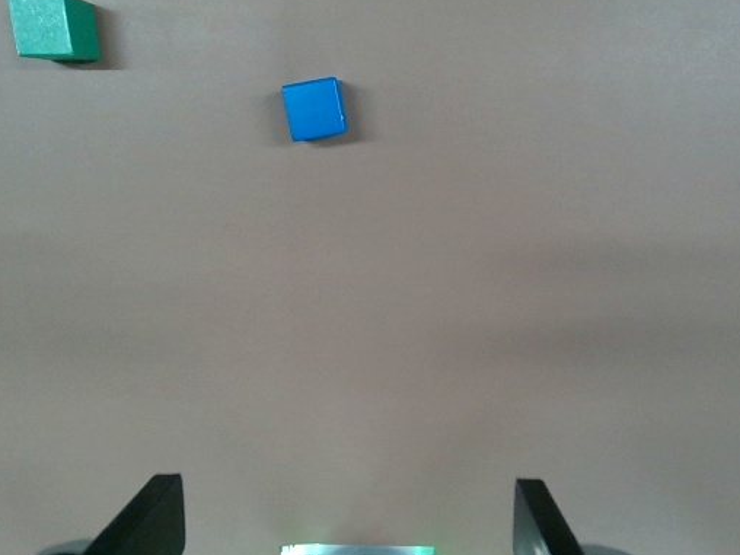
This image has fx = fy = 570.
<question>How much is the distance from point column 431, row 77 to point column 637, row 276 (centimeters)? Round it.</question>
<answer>About 30 centimeters.</answer>
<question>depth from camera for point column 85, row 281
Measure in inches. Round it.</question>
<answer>It's about 24 inches away.</answer>
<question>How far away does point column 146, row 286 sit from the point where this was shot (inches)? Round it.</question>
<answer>Point column 146, row 286 sits about 24 inches away.</answer>
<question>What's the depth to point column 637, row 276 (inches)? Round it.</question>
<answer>23 inches from the camera.</answer>
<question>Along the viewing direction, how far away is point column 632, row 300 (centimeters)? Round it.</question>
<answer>About 60 centimeters from the camera.</answer>
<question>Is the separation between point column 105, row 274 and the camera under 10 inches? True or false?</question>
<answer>false</answer>
